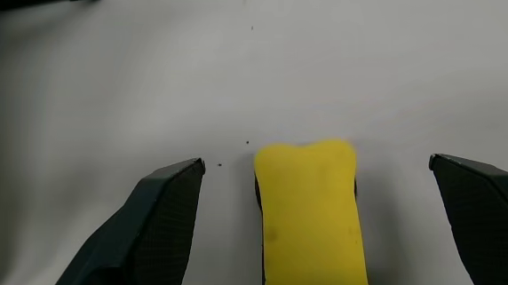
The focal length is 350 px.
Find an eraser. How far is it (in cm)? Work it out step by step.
Position in the image: (311, 237)
Opposite edges: (262, 247), (362, 245)
Size in the image = √((362 - 262)² + (247 - 245)²) = 100 px
Real size ≈ 3.0 cm
Distance from the camera = focal length · real size / size in the image = 350 · 3.0 / 100 = 10.5 cm
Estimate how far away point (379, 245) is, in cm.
12.2
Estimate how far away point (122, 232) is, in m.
0.064
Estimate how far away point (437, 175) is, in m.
0.103
